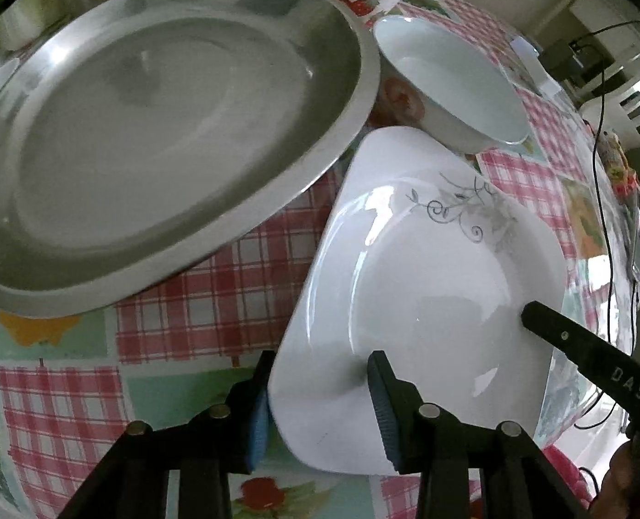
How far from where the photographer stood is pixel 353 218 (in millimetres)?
122

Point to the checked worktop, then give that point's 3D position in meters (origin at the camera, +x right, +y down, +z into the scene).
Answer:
(212, 302), at (-0.050, 0.019, 0.122)

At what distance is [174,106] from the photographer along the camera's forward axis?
0.366 ft

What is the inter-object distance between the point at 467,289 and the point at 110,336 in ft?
0.62

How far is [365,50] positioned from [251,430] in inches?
5.97

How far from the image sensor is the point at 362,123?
0.284ft

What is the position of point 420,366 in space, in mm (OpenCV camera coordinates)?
(51, 53, 128)

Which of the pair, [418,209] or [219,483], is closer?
[219,483]

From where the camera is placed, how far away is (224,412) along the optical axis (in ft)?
0.24

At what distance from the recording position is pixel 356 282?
12.5cm

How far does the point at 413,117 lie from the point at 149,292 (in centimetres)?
15.8

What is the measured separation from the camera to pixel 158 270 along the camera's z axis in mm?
63

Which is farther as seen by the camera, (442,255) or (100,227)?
(442,255)

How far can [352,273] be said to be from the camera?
0.12 metres

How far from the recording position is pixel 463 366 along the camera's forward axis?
133 millimetres

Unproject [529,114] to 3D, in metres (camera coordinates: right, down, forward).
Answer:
(0.239, -0.176, 0.227)

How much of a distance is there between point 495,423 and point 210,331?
16.7cm

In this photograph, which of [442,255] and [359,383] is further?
[442,255]
